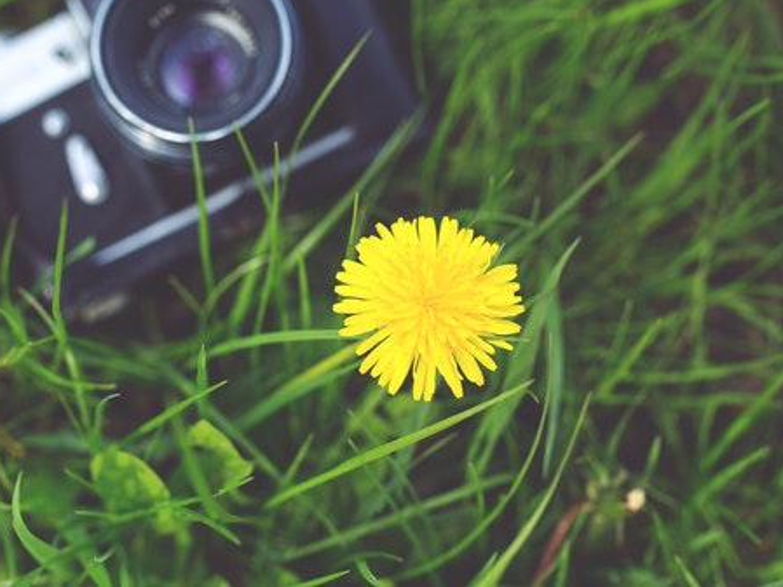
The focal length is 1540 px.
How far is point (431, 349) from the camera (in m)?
0.346
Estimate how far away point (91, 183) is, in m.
0.429
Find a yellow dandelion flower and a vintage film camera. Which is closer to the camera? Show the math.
Yellow dandelion flower: pixel (428, 303), depth ≈ 34.6 cm
Vintage film camera: pixel (178, 93), depth ≈ 43.6 cm
Depths: 34.6 < 43.6
Closer: yellow dandelion flower
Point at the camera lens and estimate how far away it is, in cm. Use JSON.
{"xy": [196, 54], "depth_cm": 44.0}
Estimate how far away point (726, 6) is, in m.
0.486
